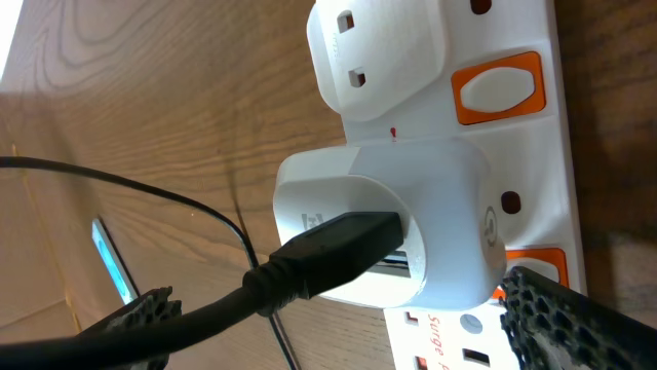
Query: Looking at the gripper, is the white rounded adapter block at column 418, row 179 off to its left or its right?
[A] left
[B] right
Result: [B] right
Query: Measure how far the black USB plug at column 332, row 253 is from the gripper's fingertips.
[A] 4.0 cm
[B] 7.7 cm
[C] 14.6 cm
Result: [A] 4.0 cm
